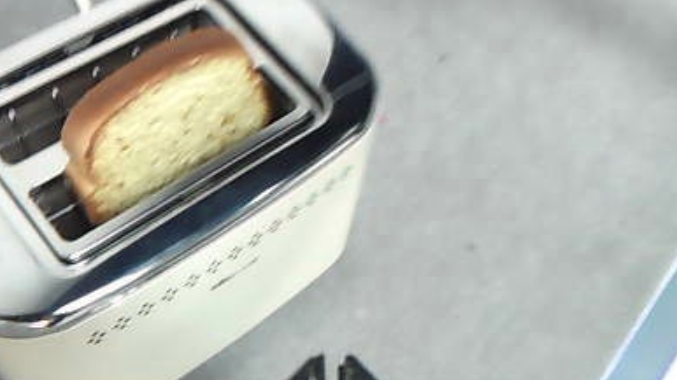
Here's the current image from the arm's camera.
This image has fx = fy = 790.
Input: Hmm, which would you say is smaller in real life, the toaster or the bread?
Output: the bread
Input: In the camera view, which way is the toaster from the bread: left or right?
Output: left
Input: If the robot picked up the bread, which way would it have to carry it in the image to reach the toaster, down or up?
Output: down
